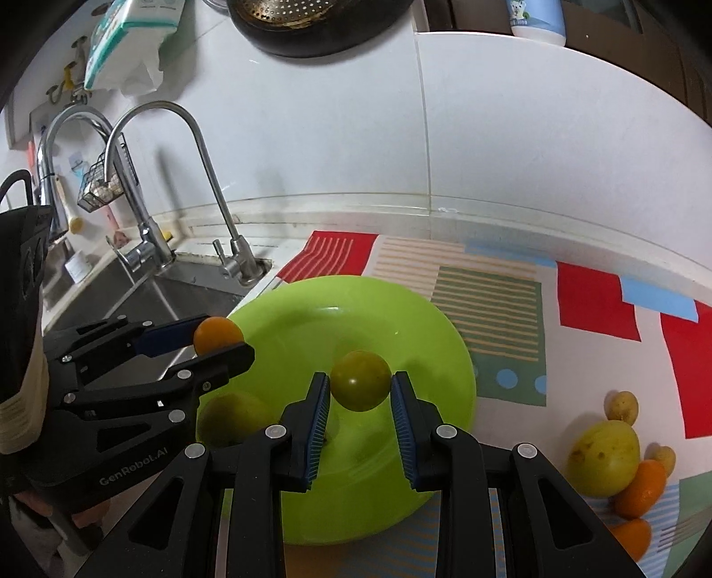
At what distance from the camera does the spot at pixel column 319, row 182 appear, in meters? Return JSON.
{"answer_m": 0.326}

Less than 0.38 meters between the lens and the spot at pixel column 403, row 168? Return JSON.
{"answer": true}

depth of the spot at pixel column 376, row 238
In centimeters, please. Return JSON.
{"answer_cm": 31.3}

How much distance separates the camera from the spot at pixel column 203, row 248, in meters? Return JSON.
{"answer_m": 0.440}

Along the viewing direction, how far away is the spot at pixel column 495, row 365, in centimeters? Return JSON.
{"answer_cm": 18.5}

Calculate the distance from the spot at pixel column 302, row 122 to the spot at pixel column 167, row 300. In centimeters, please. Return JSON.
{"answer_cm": 34.1}

